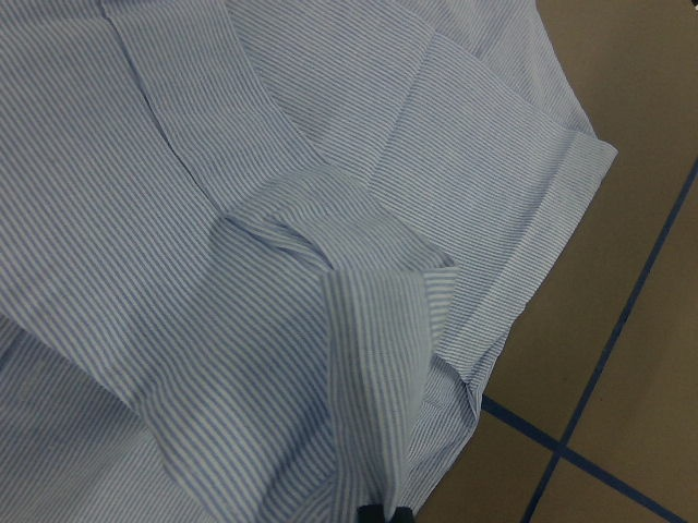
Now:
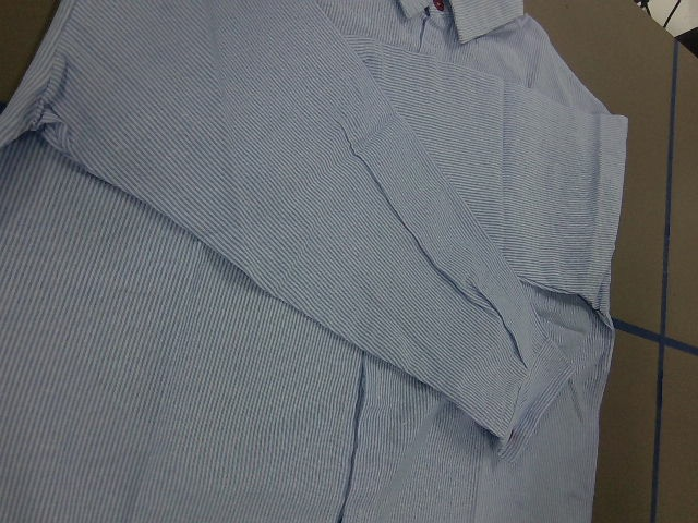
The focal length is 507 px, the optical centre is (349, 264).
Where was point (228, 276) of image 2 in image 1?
out of view
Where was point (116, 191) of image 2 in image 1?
out of view
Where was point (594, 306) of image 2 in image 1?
[465, 379]
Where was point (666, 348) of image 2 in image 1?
[561, 461]
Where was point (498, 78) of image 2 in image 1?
[426, 24]
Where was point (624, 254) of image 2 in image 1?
[544, 325]
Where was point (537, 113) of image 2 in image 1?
[473, 94]
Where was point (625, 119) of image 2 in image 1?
[613, 151]
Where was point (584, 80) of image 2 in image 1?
[572, 79]
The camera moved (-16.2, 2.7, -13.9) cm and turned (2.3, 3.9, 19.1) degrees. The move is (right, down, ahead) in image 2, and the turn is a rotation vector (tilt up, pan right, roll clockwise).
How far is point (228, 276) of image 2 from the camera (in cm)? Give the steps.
Same point in image 1: out of view, so can't triangulate
Depth ≈ 32.4 cm
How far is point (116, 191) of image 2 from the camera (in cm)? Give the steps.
Same point in image 1: out of view, so can't triangulate
Depth ≈ 29.3 cm
